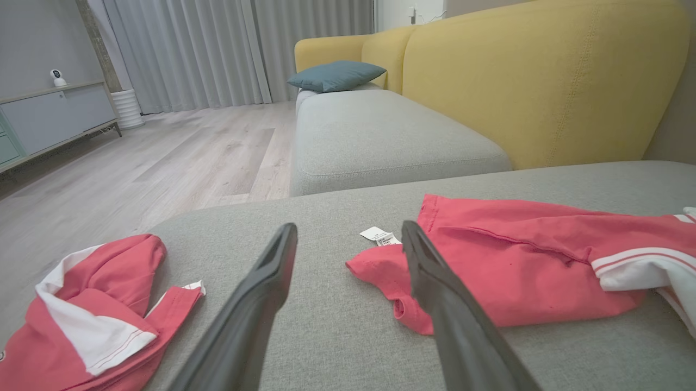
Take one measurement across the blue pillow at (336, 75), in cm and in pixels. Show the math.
True size ≈ 65.4 cm
Endpoints: (287, 81), (385, 71)
Size in the image = sqrt((385 - 287)^2 + (81 - 71)^2) = 99 px
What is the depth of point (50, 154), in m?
2.03
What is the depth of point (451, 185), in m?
0.44
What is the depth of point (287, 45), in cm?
324.6
